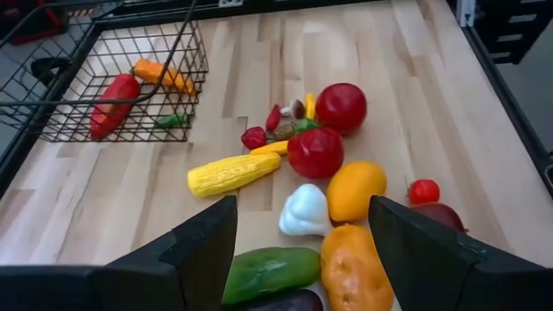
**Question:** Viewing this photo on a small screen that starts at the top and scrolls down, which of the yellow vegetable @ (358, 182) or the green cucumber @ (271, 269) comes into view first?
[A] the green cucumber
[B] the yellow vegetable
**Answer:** [B] the yellow vegetable

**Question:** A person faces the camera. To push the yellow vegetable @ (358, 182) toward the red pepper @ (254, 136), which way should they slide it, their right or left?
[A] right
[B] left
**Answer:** [A] right

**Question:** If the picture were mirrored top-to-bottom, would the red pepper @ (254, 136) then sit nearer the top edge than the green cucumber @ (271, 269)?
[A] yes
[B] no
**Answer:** [B] no

